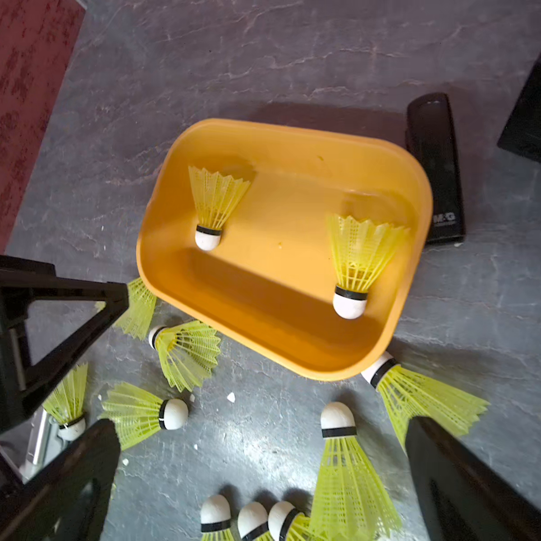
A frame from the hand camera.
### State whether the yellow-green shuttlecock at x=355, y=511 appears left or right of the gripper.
right

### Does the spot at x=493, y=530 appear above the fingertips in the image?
no

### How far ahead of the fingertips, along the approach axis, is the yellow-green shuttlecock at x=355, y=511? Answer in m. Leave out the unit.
0.05

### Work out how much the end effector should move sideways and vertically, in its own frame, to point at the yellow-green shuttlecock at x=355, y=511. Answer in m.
right by 0.06, down by 0.13

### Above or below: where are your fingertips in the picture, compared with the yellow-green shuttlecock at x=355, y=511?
above

